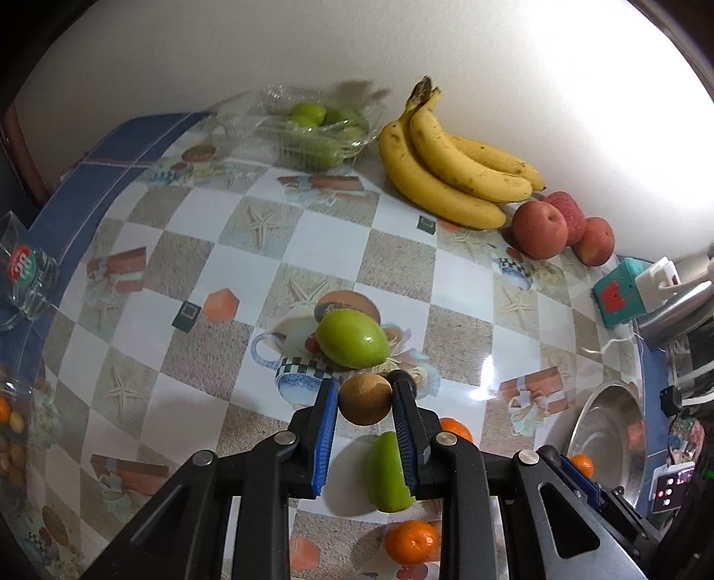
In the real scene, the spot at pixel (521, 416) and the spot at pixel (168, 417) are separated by 30 centimetres, point to point.
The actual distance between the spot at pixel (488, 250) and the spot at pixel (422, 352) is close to 15 centimetres.
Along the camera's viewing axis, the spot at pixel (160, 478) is 14 centimetres out.
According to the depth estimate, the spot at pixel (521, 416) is 21 centimetres from the camera.
